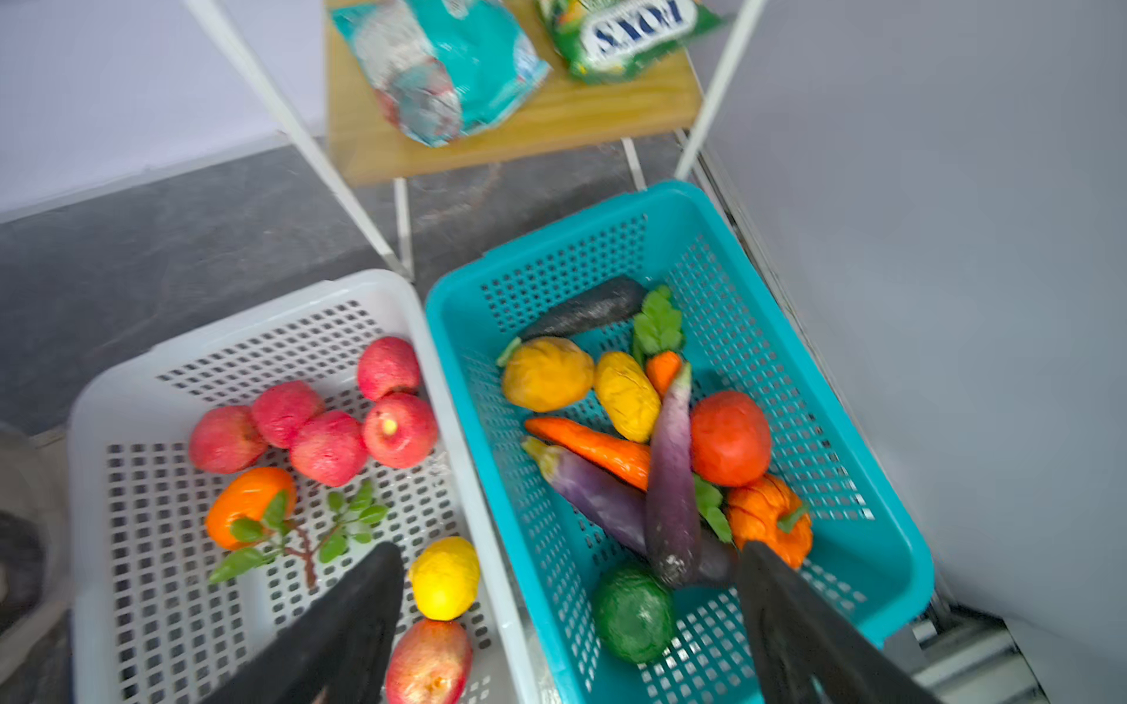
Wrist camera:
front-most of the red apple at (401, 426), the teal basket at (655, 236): The red apple.
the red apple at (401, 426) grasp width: 6.1 cm.
